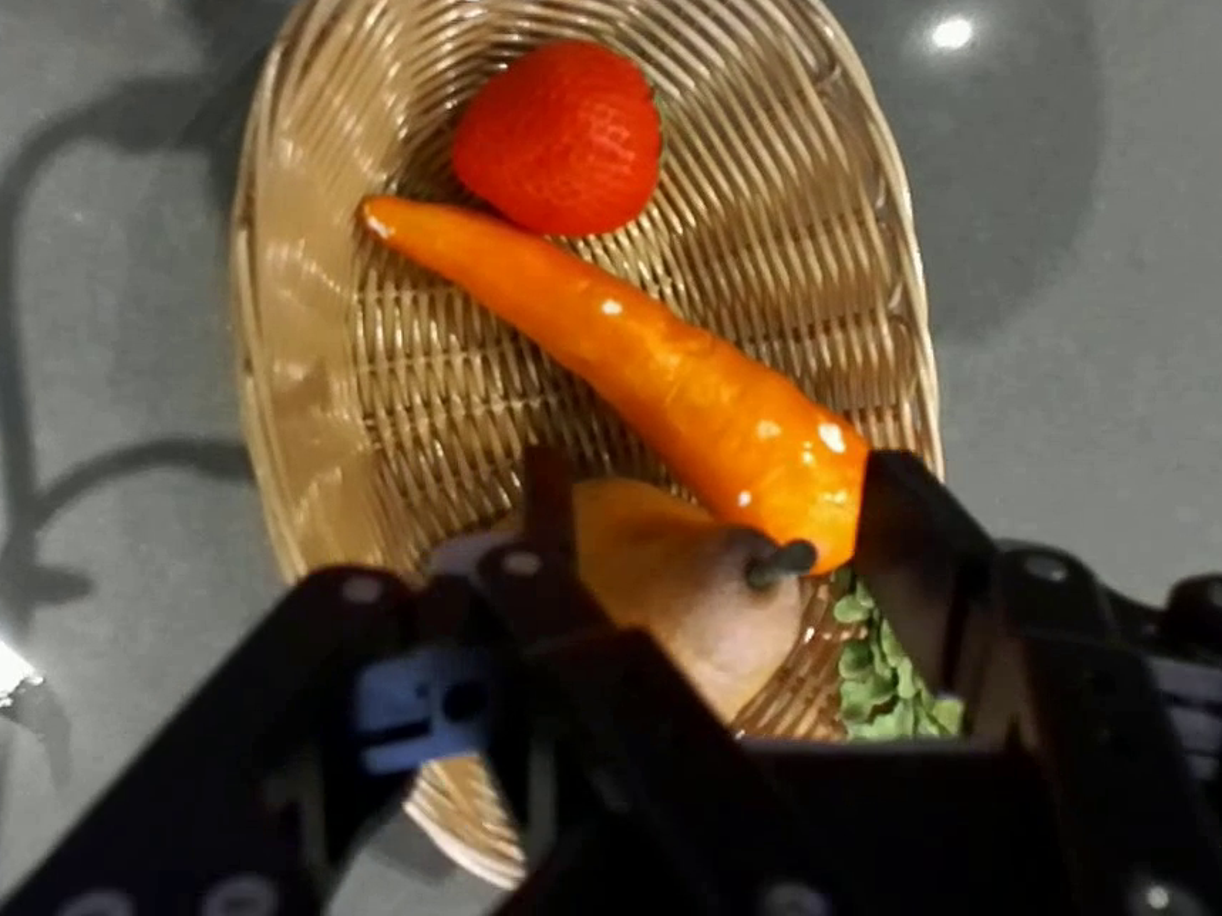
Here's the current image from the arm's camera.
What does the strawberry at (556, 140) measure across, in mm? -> roughly 46 millimeters
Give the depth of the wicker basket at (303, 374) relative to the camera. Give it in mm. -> roughly 217 millimeters
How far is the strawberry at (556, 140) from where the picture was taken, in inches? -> roughly 8.9 inches
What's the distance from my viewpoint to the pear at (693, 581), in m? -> roughly 0.178 meters
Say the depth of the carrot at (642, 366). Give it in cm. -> roughly 24.0 centimeters
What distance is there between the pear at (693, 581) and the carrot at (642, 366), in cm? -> roughly 7.3 centimeters
